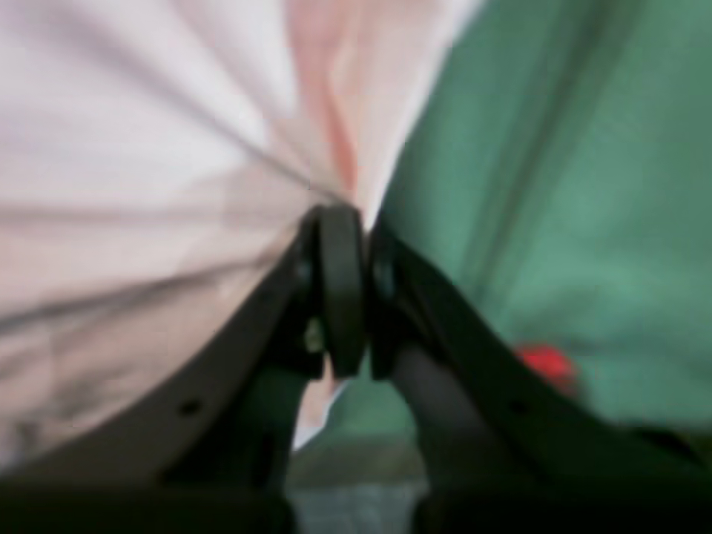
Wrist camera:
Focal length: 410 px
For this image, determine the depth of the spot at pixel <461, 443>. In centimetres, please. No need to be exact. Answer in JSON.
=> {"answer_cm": 7}
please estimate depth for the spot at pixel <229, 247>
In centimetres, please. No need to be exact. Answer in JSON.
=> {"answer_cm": 11}
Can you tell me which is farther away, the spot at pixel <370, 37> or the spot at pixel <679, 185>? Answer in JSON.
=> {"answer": "spot at pixel <679, 185>"}
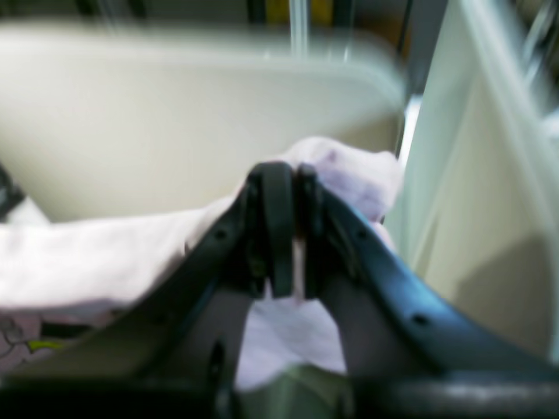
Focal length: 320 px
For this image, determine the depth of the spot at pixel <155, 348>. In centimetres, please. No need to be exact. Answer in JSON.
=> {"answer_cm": 5}
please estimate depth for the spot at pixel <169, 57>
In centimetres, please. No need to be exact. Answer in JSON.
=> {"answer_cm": 42}
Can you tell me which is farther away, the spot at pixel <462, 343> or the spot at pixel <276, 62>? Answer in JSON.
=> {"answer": "spot at pixel <276, 62>"}
